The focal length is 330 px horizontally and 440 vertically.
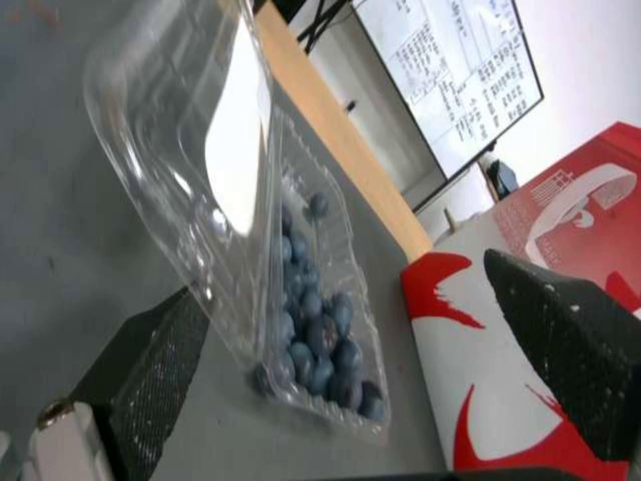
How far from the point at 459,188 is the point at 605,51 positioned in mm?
1322

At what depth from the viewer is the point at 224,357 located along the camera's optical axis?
165 mm

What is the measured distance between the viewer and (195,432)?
13.6 cm

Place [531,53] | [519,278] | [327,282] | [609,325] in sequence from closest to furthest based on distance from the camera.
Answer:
[609,325], [519,278], [327,282], [531,53]

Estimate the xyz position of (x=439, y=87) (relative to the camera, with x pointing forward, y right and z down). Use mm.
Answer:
(2599, 952, -943)

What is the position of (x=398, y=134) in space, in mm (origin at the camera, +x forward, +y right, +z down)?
(3248, 786, -818)

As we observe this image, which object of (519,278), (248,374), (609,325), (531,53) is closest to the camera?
(609,325)

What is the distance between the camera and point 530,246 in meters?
0.34

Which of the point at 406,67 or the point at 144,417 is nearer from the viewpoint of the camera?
the point at 144,417

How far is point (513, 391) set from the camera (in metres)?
0.30

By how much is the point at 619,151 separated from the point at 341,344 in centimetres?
34.7

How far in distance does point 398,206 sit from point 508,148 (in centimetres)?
273.9

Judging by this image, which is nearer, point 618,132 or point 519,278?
point 519,278

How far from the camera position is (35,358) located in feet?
0.34

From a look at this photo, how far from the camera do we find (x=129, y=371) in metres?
0.07

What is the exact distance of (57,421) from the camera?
64mm

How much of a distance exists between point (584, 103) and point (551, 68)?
0.44 metres

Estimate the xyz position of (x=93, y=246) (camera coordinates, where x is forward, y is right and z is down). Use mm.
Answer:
(134, -95, 1)

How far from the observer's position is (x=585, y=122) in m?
2.80

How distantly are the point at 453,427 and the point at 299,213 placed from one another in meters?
0.23

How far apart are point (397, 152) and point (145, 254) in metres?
3.41

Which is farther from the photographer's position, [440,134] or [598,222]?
[440,134]

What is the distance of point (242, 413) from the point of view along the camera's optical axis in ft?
0.52
